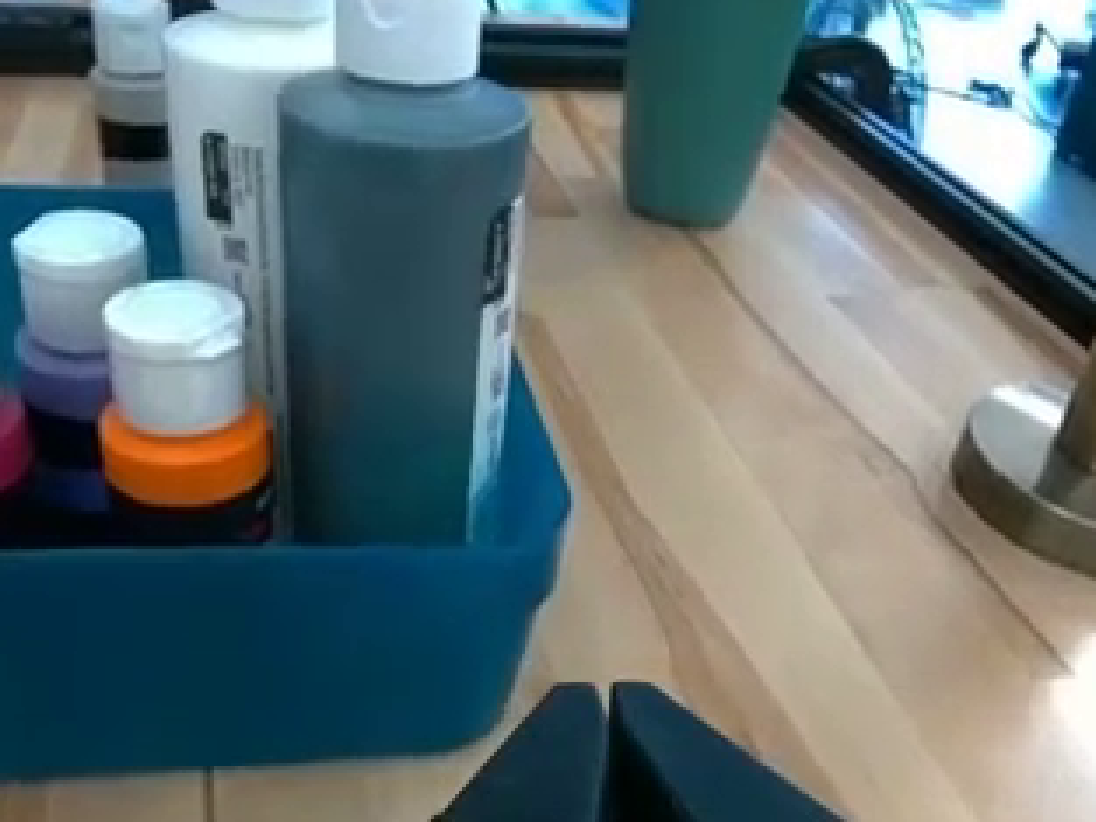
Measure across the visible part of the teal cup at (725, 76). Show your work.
Physical size ≈ 7.0 cm
Endpoints: (629, 70), (786, 81)
Size in the image = √((786 - 629)² + (81 - 70)²) = 157 px
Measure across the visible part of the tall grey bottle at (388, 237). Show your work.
Physical size ≈ 4.6 cm
Endpoints: (285, 237), (519, 237)
Size in the image = 519 - 285 = 234 px
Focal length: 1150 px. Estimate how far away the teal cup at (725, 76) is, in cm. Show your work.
Depth = focal length · physical size / size in the image = 1150 · 7.0 / 157 = 51.3 cm
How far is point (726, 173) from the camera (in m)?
0.531
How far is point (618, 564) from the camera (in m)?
0.333
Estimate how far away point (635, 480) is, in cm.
37.0
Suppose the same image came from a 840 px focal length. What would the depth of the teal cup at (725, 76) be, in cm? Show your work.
Depth = focal length · physical size / size in the image = 840 · 7.0 / 157 = 37.5 cm
